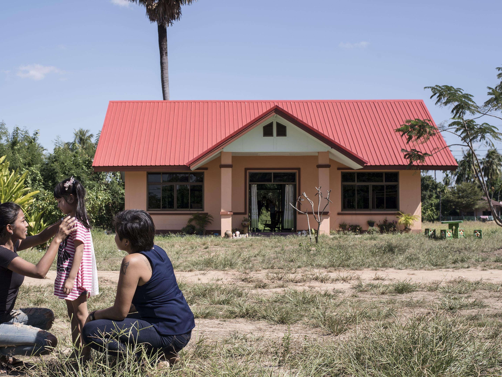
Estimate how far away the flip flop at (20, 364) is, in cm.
388.9
